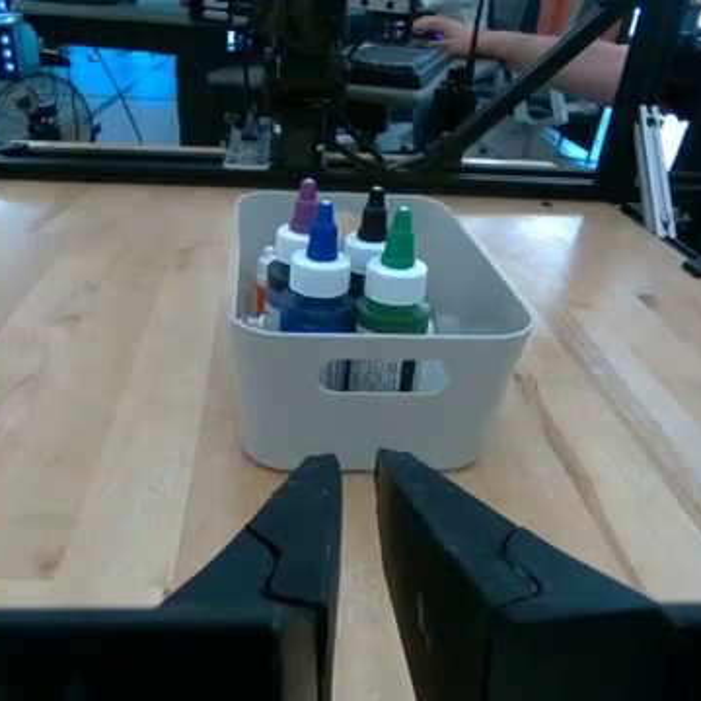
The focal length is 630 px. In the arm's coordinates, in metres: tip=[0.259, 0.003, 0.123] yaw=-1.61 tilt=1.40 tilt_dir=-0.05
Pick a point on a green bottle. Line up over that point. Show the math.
Green bottle: pixel (394, 310)
Where the gripper would land: below the image
Gap right in the image ≈ 0.037 m
Gap up in the image ≈ 0.166 m
Image right, in the arm's axes = (cos(yaw), sin(yaw)) = (cos(-1.61), sin(-1.61)) = (-0.039, -0.999)
Image up, in the arm's axes = (-sin(yaw), cos(yaw)) = (0.999, -0.039)
Move = gap right × image right + gap up × image up = 0.037 × (-0.039, -0.999) + 0.166 × (0.999, -0.039) = (0.164, -0.043) m
Target = tip + move = (0.259, 0.003) + (0.164, -0.043) = (0.423, -0.040) m
Distance to move = √(0.164² + (-0.043)²) = 0.170 m
Lined up already (within 0.02 m)? 0.170 ≥ 0.02, so no
